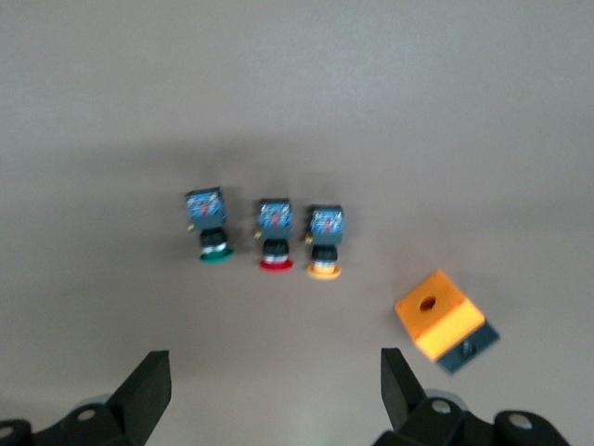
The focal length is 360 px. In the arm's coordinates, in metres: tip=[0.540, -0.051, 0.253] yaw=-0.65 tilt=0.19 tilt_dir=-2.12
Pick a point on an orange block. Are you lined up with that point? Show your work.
Orange block: at (438, 316)
Spot straight below the gripper: (282, 216)
Error right in the picture ≈ 0.164 m
Error up in the picture ≈ -0.102 m
Picture right, in the arm's axes = (cos(yaw), sin(yaw)) = (cos(-0.65), sin(-0.65)) = (0.796, -0.605)
Picture up, in the arm's axes = (-sin(yaw), cos(yaw)) = (0.605, 0.796)
Move = error right · picture right + error up · picture up = 0.164 · (0.796, -0.605) + (-0.102) · (0.605, 0.796) = (0.069, -0.180) m
Goal = tip + move = (0.540, -0.051) + (0.069, -0.180) = (0.609, -0.231) m
Distance to move = √(0.069² + (-0.180)²) = 0.193 m
Lined up (within 0.02 m)? 0.193 ≥ 0.02, so no
